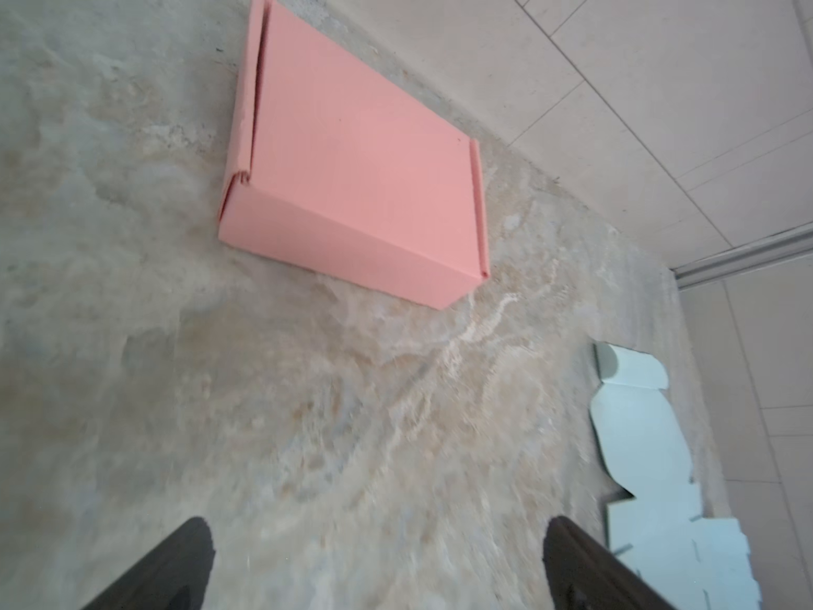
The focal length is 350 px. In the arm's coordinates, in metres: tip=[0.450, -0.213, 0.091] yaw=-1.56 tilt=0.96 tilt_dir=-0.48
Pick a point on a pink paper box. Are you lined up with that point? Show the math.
Pink paper box: pixel (353, 192)
Going straight down, the gripper lands at: (271, 509)
Offset right in the image: about 0.013 m
Offset up in the image: about 0.136 m
Image right, in the arm's axes = (cos(yaw), sin(yaw)) = (cos(-1.56), sin(-1.56)) = (0.011, -1.000)
Image up, in the arm's axes = (-sin(yaw), cos(yaw)) = (1.000, 0.011)
Move = offset right * image right + offset up * image up = 0.013 * (0.011, -1.000) + 0.136 * (1.000, 0.011) = (0.136, -0.012) m
Goal = tip + move = (0.450, -0.213) + (0.136, -0.012) = (0.586, -0.225) m
Distance to move = sqrt(0.136^2 + (-0.012)^2) = 0.137 m
Lined up (within 0.02 m)? 0.137 >= 0.02, so no
